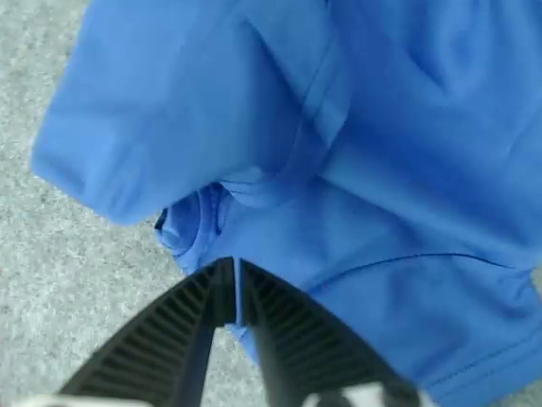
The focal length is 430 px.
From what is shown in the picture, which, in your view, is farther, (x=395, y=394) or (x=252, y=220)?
(x=252, y=220)

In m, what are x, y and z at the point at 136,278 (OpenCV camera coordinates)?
(-0.070, 0.039, 0.221)

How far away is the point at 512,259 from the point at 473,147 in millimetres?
50

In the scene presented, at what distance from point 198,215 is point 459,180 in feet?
0.390

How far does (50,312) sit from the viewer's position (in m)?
0.235

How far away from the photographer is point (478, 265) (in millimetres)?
187

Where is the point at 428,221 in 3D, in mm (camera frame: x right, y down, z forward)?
(67, 7, 186)

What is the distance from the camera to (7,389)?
24.6cm

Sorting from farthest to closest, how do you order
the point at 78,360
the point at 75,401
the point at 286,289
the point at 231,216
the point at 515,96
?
the point at 78,360
the point at 231,216
the point at 515,96
the point at 286,289
the point at 75,401

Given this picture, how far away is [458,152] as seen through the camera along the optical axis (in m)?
0.183

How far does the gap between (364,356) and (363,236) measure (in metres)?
0.107

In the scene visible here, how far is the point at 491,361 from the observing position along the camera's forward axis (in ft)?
0.620

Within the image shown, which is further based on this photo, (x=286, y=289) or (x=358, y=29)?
(x=358, y=29)

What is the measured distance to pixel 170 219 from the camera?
206 mm

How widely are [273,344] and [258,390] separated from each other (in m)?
0.131

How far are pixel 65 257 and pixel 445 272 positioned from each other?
0.627ft

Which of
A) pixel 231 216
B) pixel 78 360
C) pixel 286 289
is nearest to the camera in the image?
pixel 286 289

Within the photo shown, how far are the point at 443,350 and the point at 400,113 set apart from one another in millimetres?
106

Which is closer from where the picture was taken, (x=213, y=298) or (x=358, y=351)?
(x=358, y=351)

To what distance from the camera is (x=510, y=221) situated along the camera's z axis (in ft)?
0.593

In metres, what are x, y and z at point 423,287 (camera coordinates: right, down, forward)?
(0.067, 0.037, 0.192)

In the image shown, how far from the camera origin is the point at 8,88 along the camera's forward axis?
22.6 centimetres

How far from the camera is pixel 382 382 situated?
8.2 centimetres
